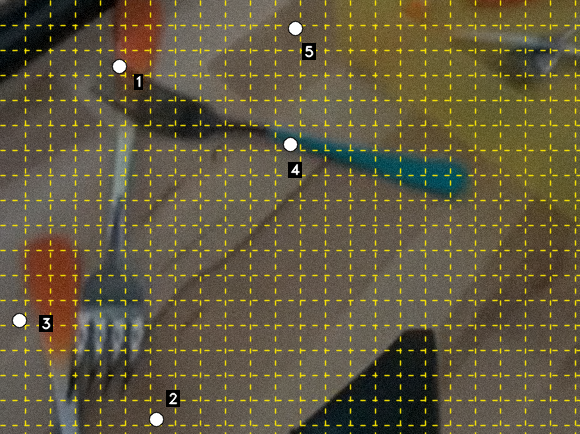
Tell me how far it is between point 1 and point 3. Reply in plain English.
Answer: It comes to 12.4 cm.
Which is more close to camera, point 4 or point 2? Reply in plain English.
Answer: Point 2 is closer.
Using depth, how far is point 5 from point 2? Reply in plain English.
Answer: I'd say 20.0 cm.
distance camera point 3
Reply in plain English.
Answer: Maybe 35.3 cm.
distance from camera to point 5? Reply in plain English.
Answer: 41.8 cm.
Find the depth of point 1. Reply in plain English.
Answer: About 39.9 cm from the camera.
